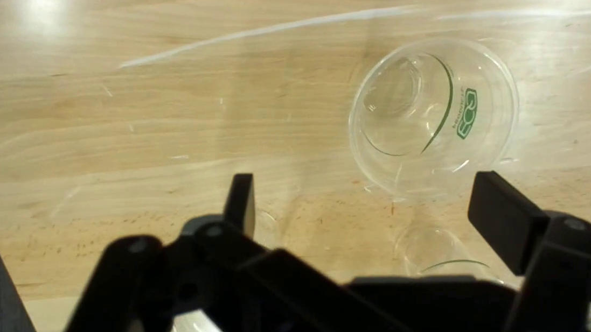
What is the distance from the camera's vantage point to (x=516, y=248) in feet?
0.43

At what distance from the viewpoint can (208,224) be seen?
11.7 centimetres

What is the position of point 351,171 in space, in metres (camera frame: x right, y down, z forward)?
(0.050, 0.005, 0.348)

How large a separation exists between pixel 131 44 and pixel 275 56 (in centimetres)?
11.2

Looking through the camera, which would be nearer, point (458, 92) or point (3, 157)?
point (458, 92)

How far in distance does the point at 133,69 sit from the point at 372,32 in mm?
190

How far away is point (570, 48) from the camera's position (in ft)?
1.01

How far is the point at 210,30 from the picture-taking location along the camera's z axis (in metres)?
0.30

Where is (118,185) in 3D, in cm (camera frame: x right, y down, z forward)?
(-15.7, 1.7, 35.3)

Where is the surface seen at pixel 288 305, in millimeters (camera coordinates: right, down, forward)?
(-1, 29, 81)

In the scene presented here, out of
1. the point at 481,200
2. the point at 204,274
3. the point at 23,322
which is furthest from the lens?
the point at 23,322

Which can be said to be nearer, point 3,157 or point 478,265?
point 3,157

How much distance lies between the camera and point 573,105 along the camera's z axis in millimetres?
325

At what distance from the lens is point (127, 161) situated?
13.57 inches

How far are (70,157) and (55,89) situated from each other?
5.9 cm

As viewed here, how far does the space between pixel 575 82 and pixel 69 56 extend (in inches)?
15.99

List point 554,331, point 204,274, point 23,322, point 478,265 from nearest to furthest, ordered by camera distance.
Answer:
1. point 554,331
2. point 204,274
3. point 478,265
4. point 23,322

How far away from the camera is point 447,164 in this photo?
34.6cm

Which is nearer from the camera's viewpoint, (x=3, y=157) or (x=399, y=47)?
(x=399, y=47)

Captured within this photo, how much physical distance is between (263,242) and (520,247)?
0.899ft

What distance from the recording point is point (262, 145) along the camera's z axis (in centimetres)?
33.9

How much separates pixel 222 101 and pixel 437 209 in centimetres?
21.7

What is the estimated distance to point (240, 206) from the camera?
0.438ft
